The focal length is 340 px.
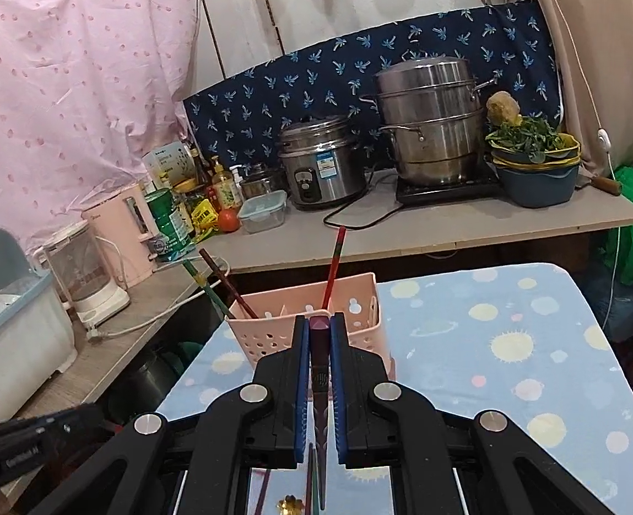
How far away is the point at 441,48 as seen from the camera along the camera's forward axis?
3.064ft

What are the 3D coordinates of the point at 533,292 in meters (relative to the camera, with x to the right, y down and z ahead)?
(0.359, 0.062, 0.483)

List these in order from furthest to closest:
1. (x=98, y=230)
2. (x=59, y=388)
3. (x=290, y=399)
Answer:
1. (x=98, y=230)
2. (x=59, y=388)
3. (x=290, y=399)

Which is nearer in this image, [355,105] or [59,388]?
[59,388]

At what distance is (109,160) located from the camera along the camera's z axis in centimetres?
93.4

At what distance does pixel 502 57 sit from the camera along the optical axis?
868 mm

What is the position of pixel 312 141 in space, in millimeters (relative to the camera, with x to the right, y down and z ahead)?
(-12, -334, 952)

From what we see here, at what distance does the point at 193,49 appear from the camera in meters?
1.225

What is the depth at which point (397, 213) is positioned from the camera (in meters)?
0.858

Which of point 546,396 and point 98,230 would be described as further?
point 98,230

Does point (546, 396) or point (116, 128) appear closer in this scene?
point (546, 396)

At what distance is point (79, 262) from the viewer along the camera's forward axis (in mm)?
772

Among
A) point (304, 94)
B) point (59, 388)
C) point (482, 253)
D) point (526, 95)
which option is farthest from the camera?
point (304, 94)

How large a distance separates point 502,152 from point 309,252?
0.508 meters

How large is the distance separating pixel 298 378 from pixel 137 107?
129.3cm

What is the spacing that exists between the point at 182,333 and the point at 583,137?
1389 millimetres

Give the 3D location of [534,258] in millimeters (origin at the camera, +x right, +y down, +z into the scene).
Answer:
(519, 9, 698)

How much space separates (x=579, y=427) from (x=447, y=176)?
0.683m

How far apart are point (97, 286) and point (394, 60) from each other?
3.705ft

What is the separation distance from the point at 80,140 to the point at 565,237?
4.437 ft

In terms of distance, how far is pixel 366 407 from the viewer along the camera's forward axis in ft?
0.246

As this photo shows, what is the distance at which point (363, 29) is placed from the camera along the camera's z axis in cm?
106.3

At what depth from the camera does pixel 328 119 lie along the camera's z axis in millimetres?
970
